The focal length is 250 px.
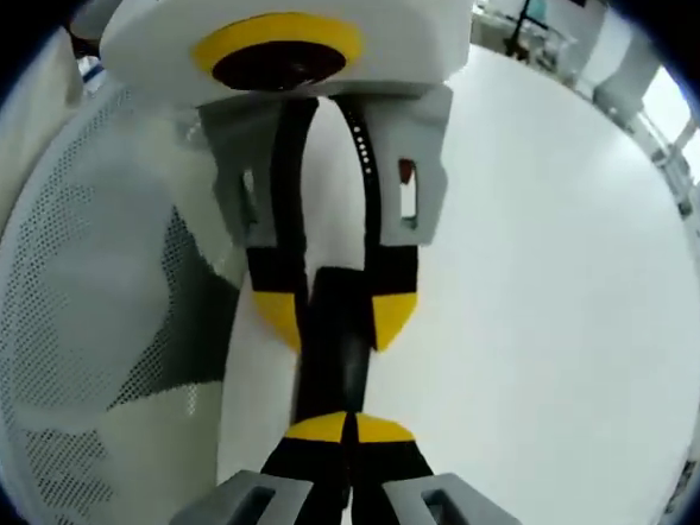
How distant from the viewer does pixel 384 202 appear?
0.304 ft

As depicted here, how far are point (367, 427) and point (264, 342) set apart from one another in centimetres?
9.2

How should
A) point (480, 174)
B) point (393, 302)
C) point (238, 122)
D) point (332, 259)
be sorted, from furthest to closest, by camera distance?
point (480, 174)
point (332, 259)
point (393, 302)
point (238, 122)

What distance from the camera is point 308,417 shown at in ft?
0.393

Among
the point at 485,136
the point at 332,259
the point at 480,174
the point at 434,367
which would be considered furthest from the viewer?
the point at 485,136

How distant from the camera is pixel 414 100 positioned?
70 millimetres

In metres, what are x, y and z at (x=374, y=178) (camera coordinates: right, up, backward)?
(0.009, 0.032, -0.090)

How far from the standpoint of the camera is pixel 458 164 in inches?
7.90

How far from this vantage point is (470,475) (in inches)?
4.28

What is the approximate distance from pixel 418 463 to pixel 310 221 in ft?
0.529

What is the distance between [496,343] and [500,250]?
0.071m

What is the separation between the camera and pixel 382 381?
0.454 ft

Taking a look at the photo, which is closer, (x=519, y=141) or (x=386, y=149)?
(x=386, y=149)

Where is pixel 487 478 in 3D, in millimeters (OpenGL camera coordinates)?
(99, -147, -106)

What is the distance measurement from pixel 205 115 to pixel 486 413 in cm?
22.0

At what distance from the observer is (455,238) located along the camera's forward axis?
17.3cm

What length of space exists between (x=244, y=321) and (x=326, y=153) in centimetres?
15.3

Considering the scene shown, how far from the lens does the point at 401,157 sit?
0.083 meters

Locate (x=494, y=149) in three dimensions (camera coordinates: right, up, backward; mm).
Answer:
(149, 123, -212)

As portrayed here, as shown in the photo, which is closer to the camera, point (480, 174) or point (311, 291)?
point (311, 291)

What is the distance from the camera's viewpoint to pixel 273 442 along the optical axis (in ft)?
0.404

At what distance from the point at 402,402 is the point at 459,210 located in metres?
0.145

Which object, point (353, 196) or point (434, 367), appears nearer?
point (434, 367)
